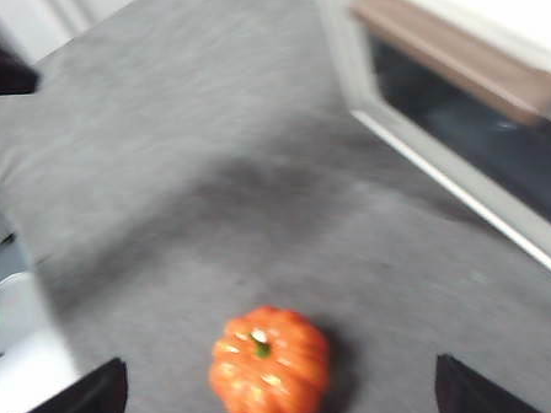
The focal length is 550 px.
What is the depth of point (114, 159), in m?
0.60
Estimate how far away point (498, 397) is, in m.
0.10
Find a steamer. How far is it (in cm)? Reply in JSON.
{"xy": [492, 85], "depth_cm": 25.6}
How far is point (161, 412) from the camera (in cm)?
42.6
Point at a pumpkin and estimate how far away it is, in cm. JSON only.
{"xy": [268, 373], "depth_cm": 36.5}
